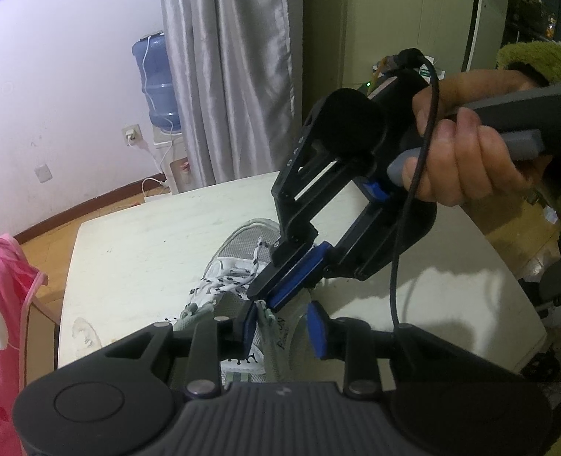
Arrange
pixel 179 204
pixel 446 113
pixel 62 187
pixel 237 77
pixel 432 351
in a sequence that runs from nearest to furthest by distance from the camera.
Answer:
pixel 432 351, pixel 446 113, pixel 179 204, pixel 237 77, pixel 62 187

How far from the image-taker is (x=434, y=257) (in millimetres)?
297

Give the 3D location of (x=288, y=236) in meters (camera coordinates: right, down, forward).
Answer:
(0.005, 0.005, 0.166)

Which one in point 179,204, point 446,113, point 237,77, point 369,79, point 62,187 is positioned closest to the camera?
point 446,113

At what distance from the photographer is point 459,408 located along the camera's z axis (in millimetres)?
43

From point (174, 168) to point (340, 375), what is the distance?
1034 mm

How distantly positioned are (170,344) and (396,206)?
149mm

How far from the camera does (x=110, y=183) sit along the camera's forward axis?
1.206m

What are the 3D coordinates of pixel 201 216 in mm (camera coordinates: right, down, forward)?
(-103, -15, 349)

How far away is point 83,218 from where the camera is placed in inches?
47.71

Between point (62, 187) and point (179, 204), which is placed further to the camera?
point (62, 187)

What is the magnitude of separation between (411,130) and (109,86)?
1216 mm

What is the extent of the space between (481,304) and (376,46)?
890 mm

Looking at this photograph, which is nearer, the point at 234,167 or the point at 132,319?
the point at 132,319

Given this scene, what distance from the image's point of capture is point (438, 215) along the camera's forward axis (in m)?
0.345

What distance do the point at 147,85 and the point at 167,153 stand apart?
0.953 feet

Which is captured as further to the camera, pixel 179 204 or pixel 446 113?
pixel 179 204

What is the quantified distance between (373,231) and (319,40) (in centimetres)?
89.8

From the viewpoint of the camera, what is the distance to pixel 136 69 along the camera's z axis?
2.902ft

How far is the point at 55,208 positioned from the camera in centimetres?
113.1

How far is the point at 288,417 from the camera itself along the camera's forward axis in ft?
0.157

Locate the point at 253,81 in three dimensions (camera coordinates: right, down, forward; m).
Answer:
(-0.067, -0.360, 0.607)

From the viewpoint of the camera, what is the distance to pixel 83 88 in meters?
0.829
